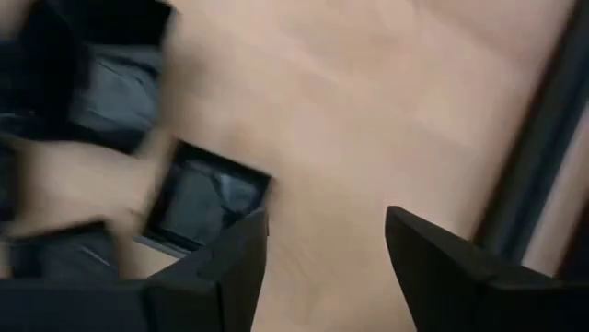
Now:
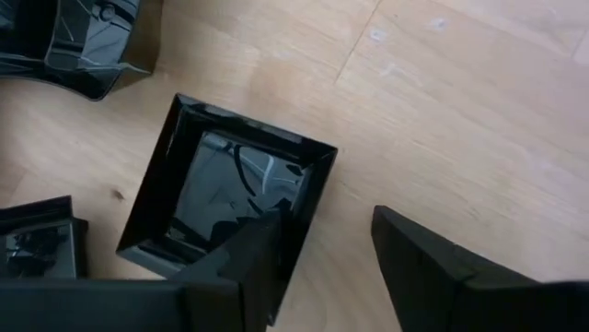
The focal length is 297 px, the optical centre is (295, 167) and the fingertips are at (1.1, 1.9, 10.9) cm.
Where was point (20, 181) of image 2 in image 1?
[55, 206]
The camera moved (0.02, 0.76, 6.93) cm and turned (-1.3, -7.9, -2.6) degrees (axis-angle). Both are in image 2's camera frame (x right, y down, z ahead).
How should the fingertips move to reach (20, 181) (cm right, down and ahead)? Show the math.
In image 1: (55, 206)
Lens distortion: small
With the camera's turn undone = (55, 206) rotated by (1.3, 7.9, 2.6) degrees = (115, 187)
Shift in x = 115 - 20 = 95 px
Pixels from centre = 115 - 295 = -180 px
Depth = (focal length * move right - pixels from centre * move ahead) / shift = (297 * 0.02 - (-180) * 6.93) / 95 = (5.94 - (-1247.4)) / 95 = 1253.34 / 95 = 13.2 cm
Right of the camera ~ -12.4 cm
Down from the camera ~ 0.6 cm
Offset = (right, down, depth) - fingertips = (-12.4, 0.6, 13.2) - (1.1, 1.9, 10.9) = (-13.5, -1.3, 2.3) cm
Between the fingers? no
